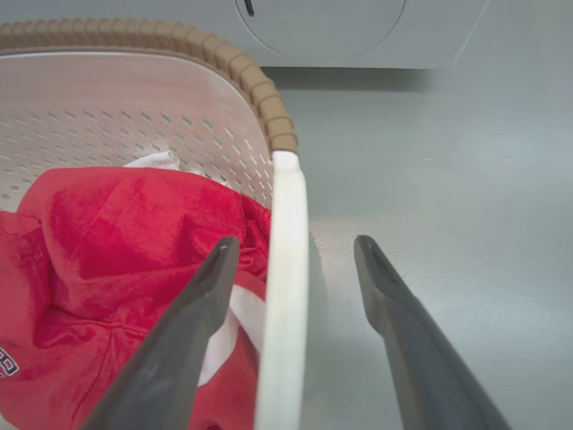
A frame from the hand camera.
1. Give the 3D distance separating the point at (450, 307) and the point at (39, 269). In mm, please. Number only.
255
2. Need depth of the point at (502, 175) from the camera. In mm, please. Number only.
219
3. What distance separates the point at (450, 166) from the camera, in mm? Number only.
224
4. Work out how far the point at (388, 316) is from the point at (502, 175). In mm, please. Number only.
212
